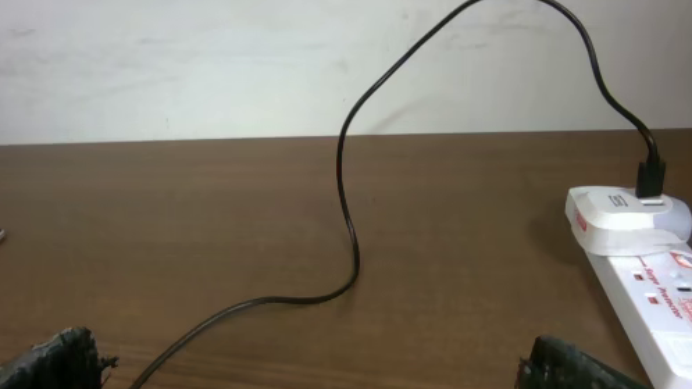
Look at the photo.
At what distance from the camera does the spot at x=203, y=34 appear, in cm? About 58.1 centimeters.
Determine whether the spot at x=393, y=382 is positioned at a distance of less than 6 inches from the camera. No.
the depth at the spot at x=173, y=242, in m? About 0.434 meters.
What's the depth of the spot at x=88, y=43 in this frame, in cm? About 60.2 centimeters.
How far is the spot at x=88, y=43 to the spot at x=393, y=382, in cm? About 60.1 centimeters.
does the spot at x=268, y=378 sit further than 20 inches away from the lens No.
